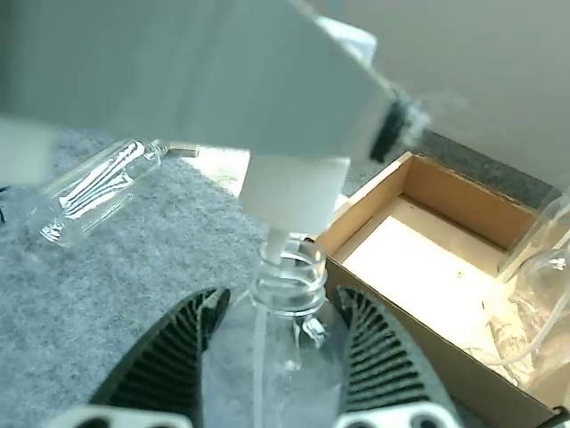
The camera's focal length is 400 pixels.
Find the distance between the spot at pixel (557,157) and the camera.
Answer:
about 398 millimetres
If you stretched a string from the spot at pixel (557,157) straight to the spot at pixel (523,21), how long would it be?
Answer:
about 133 millimetres
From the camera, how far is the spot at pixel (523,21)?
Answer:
about 363 millimetres
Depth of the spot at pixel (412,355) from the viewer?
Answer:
about 91 millimetres
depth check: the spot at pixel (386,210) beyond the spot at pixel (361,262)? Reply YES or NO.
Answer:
YES
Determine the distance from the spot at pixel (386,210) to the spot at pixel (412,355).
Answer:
about 250 millimetres
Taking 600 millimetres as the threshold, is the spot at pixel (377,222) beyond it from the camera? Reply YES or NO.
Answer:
NO
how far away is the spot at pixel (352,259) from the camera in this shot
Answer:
about 285 millimetres
